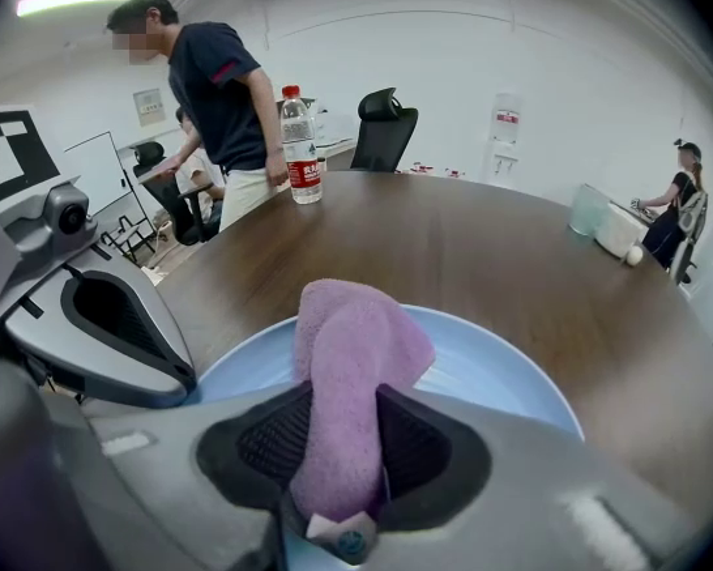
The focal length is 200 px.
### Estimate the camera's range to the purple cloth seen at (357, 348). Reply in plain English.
The purple cloth seen at (357, 348) sits about 10.7 cm away.

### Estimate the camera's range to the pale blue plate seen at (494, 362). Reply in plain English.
The pale blue plate seen at (494, 362) sits about 11.8 cm away.

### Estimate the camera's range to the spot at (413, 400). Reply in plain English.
The spot at (413, 400) sits about 8.4 cm away.

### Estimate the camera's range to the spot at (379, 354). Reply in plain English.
The spot at (379, 354) sits about 10.9 cm away.

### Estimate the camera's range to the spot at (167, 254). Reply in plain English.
The spot at (167, 254) sits about 206.0 cm away.

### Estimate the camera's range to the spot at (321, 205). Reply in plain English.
The spot at (321, 205) sits about 38.3 cm away.

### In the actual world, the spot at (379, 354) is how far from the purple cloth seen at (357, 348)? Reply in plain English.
It comes to 1.4 cm.

